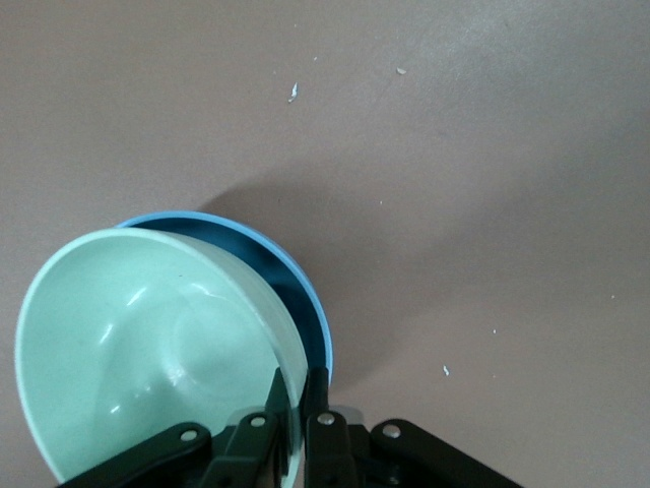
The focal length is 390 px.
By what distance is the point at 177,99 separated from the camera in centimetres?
21.6

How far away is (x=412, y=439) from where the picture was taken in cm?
10.5

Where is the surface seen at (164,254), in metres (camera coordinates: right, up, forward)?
(-0.073, -0.004, 0.176)

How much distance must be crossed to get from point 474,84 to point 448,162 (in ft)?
0.139

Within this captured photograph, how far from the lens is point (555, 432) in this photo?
0.244 m

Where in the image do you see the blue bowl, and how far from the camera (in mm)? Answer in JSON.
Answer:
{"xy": [296, 295], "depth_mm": 215}

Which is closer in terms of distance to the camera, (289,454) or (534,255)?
(289,454)

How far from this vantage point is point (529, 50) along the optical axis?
0.205 m

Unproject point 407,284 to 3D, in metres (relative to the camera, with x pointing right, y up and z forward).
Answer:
(0.047, -0.023, 0.230)

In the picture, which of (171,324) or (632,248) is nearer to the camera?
(171,324)

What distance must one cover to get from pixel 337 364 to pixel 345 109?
5.89 inches

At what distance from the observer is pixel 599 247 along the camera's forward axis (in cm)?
22.3

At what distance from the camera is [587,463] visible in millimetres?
247

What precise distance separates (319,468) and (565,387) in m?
0.213

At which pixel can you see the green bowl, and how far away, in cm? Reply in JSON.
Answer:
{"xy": [141, 345], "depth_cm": 19.7}

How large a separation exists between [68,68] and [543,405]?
13.42 inches

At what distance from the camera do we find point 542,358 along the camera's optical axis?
23.6 centimetres

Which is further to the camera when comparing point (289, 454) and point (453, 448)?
point (289, 454)

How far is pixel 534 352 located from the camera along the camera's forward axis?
0.235 meters
